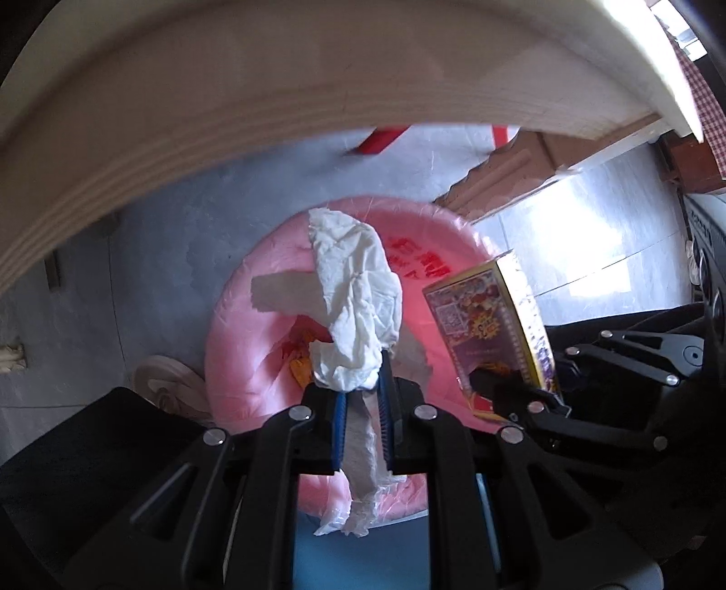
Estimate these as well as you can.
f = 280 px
1. Can you tell how far the crumpled white tissue located at (356, 313) is from the camera? Round it.
10 centimeters
2. Tell me the distance from the viewpoint to the point at (532, 223). Round it.
54 centimeters
3. Depth reading at the card box located at (495, 331)? Round it.
12 centimeters
